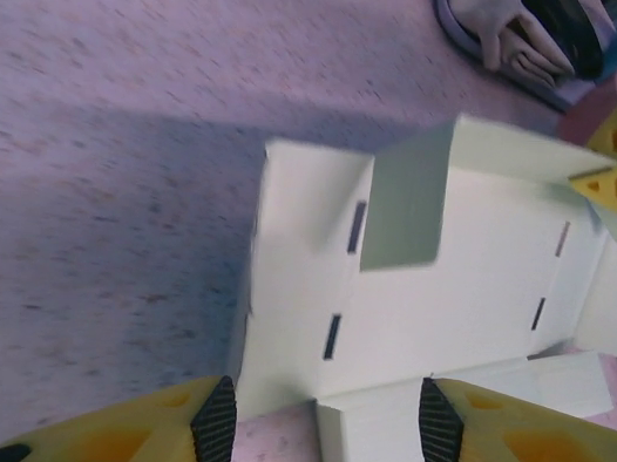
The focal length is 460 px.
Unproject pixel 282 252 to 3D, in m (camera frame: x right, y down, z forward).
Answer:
(-0.009, 0.007, 0.153)

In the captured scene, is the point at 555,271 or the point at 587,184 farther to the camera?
the point at 555,271

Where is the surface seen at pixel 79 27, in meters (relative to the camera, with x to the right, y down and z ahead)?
(-0.104, -0.092, 0.209)

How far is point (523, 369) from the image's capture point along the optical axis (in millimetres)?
258

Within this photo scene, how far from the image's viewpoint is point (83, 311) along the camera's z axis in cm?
16.4

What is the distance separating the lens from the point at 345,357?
0.189 m

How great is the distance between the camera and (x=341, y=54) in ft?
0.967

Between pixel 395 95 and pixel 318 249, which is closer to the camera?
pixel 318 249

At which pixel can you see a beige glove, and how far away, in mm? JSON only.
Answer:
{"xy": [509, 24], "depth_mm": 340}

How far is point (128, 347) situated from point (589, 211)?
0.243 meters

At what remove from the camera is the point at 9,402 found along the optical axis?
0.144 meters

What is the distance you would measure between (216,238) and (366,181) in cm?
7.4

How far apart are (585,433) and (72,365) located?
0.152 meters

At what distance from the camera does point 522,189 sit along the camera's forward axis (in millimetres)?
215

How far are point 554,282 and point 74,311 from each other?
0.239 m

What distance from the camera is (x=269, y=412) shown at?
18.1 cm

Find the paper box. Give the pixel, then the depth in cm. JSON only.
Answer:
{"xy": [451, 270], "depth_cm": 21.2}

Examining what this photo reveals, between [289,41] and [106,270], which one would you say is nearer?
[106,270]

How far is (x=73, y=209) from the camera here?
17.6 cm
